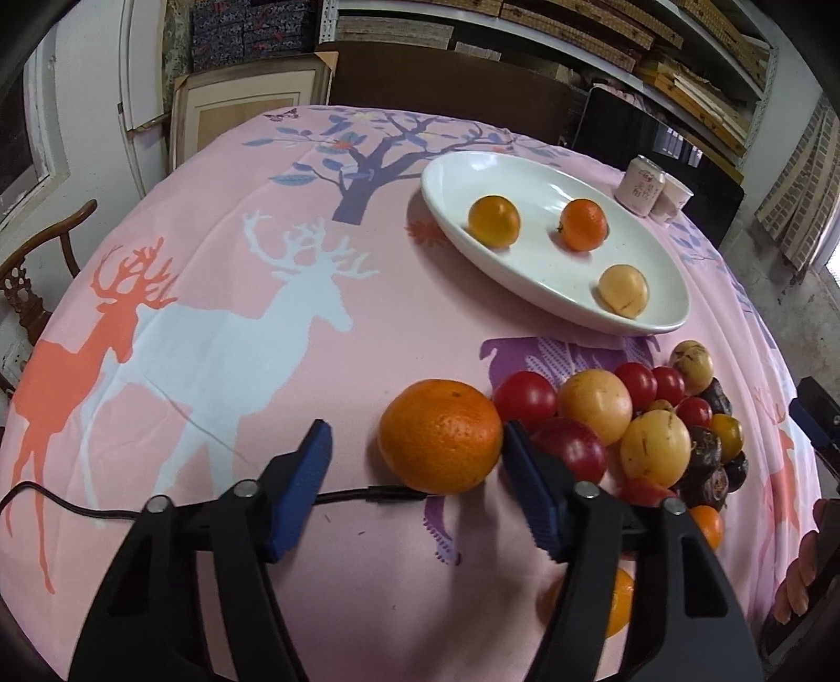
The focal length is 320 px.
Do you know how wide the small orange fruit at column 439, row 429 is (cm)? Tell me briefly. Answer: Somewhere near 4 cm.
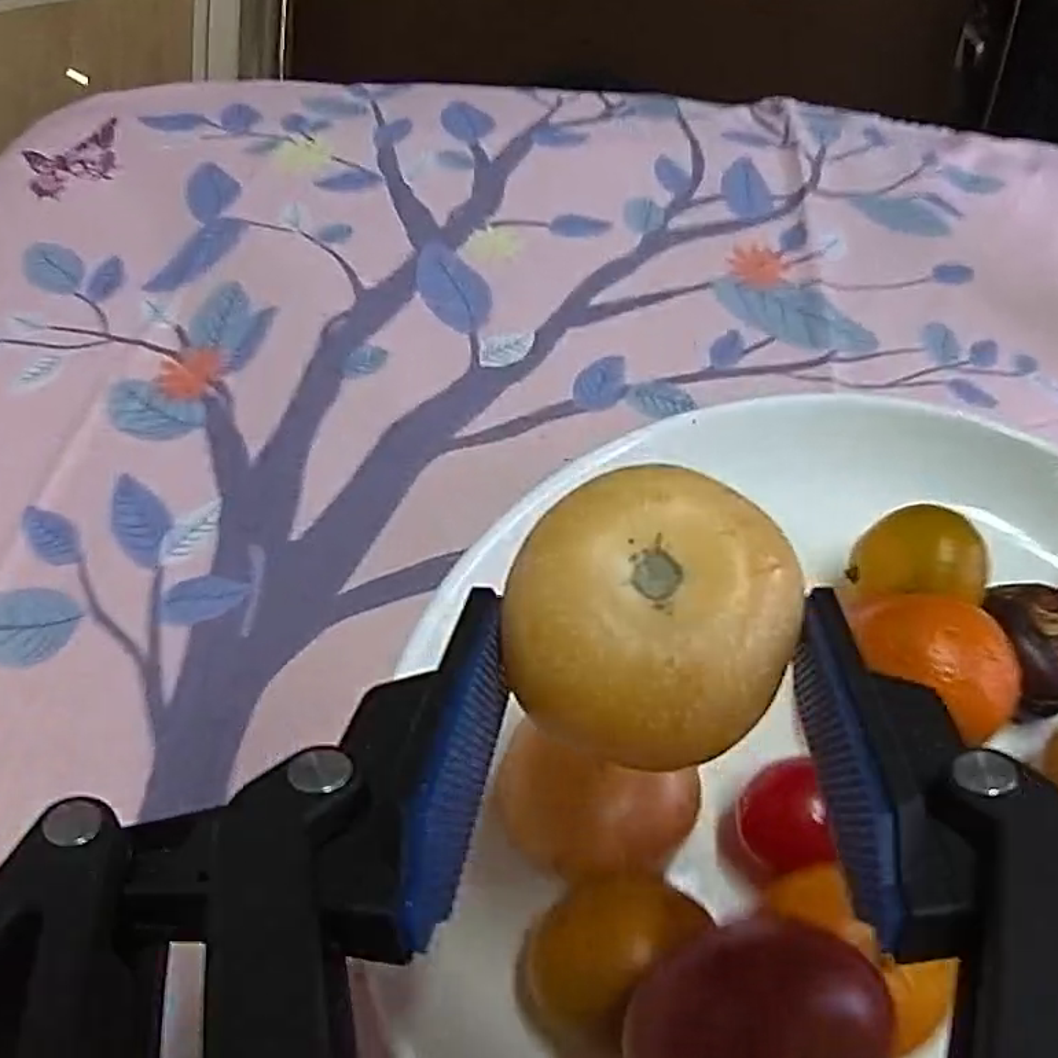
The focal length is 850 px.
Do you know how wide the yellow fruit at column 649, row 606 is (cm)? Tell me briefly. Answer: Somewhere near 4 cm.
